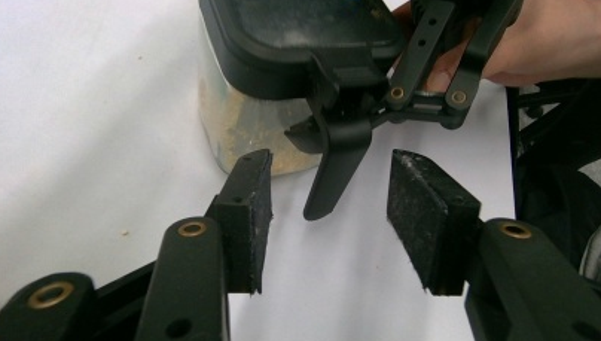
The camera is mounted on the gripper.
range delta the spot at pixel (470, 170) minus the spot at pixel (225, 240): 161 millimetres
the spot at pixel (186, 96) depth: 196 millimetres
the spot at pixel (481, 174) range from camera: 237 millimetres
less depth (the spot at pixel (118, 66) vs the spot at pixel (530, 241)): The spot at pixel (530, 241)
range to the spot at pixel (101, 279): 139 millimetres
3D distance between the spot at pixel (118, 66) and the spot at pixel (186, 96): 44 millimetres
